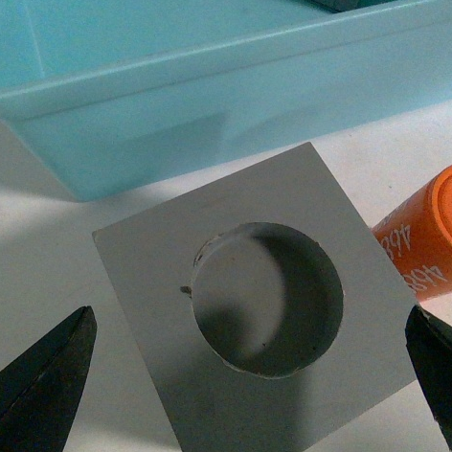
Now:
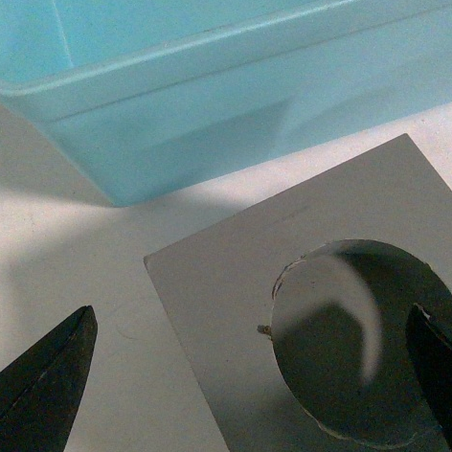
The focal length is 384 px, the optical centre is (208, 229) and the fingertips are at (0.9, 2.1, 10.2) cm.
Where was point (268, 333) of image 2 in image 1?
[188, 292]
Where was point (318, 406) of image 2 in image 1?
[225, 349]
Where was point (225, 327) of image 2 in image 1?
[155, 287]
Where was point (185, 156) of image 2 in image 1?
[139, 157]
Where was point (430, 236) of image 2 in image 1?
[322, 221]
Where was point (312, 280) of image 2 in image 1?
[231, 255]
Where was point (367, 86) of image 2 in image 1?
[293, 104]
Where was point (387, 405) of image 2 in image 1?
[281, 350]
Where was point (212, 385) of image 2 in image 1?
[141, 332]
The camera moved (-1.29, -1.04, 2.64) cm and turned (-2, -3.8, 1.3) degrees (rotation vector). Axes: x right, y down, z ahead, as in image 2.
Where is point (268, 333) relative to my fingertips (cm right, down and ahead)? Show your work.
Same point in image 1: (188, 292)
Lens distortion: small
Without the rotation = (188, 292) rotated by (2, 3.8, -1.3) degrees = (215, 278)
Disparity in y = 278 - 333 = -55 px
Pixels from centre = 278 - 229 = 49 px
Depth = (focal length * move down - pixels from centre * move ahead) / disparity = (384 * (-1.04) - 49 * 2.64) / (-55) = (-399.36 - 129.36) / (-55) = -528.72 / (-55) = 9.6 cm
Right of the camera = (x - centre x) * depth / focal length = (268 - 208) * 9.6 / 384 = 1.5 cm
Down from the camera = (y - centre y) * depth / focal length = (333 - 229) * 9.6 / 384 = 2.6 cm
Offset = (right, down, depth) - fingertips = (1.5, 2.6, 9.6) - (0.9, 2.1, 10.2) = (0.6, 0.5, -0.6) cm
Between the fingers? yes
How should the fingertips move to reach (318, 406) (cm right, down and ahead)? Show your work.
Same point in image 1: (225, 349)
Lens distortion: small
Without the rotation = (225, 349) rotated by (2, 3.8, -1.3) degrees = (253, 334)
Disparity in y = 334 - 406 = -72 px
Pixels from centre = 334 - 229 = 105 px
Depth = (focal length * move down - pixels from centre * move ahead) / disparity = (384 * (-1.04) - 105 * 2.64) / (-72) = (-399.36 - 277.2) / (-72) = -676.56 / (-72) = 9.4 cm
Right of the camera = (x - centre x) * depth / focal length = (318 - 208) * 9.4 / 384 = 2.7 cm
Down from the camera = (y - centre y) * depth / focal length = (406 - 229) * 9.4 / 384 = 4.3 cm
Offset = (right, down, depth) - fingertips = (2.7, 4.3, 9.4) - (0.9, 2.1, 10.2) = (1.8, 2.2, -0.8) cm
Between the fingers? maybe
